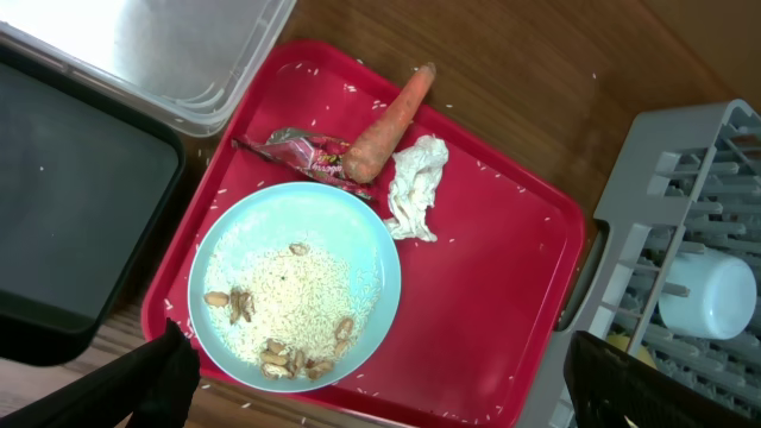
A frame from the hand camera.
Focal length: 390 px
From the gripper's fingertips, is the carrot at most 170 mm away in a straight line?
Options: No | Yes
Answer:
No
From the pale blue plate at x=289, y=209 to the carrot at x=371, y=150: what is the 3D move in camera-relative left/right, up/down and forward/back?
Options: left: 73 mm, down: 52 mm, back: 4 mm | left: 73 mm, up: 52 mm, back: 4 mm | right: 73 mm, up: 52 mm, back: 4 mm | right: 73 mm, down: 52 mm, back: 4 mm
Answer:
right: 73 mm, up: 52 mm, back: 4 mm
